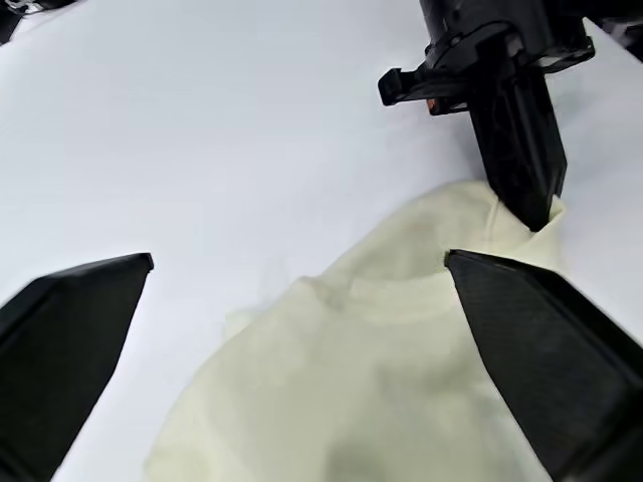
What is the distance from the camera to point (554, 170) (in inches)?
5.67

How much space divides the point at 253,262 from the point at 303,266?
0.116ft

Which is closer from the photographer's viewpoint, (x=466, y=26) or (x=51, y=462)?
(x=51, y=462)

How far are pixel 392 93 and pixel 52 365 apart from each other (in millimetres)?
168

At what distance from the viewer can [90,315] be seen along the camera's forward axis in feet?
0.234

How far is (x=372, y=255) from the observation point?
0.580 ft

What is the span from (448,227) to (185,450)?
18.5 cm

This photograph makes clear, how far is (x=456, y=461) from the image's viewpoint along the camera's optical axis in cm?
13.1

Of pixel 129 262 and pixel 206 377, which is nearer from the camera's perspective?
pixel 129 262

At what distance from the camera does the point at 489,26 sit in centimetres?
12.8

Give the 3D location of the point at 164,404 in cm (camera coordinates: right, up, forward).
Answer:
(-8.6, -8.3, 16.9)

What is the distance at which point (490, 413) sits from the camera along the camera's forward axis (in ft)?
0.440

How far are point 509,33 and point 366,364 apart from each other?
0.163 m

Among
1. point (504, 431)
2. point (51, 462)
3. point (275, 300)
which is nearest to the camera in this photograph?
point (51, 462)

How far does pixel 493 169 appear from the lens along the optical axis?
0.166 meters

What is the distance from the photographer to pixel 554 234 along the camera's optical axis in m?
0.156

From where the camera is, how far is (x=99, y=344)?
0.074 m

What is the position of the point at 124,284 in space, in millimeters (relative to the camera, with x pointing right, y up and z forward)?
(-54, -8, 84)

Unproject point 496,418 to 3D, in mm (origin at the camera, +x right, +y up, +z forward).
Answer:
(77, -72, 133)

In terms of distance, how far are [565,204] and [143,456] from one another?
0.862ft

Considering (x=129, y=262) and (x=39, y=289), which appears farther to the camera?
(x=129, y=262)

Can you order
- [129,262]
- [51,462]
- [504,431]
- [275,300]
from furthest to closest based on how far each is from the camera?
[275,300] → [504,431] → [129,262] → [51,462]

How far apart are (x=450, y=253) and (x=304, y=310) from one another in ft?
0.325
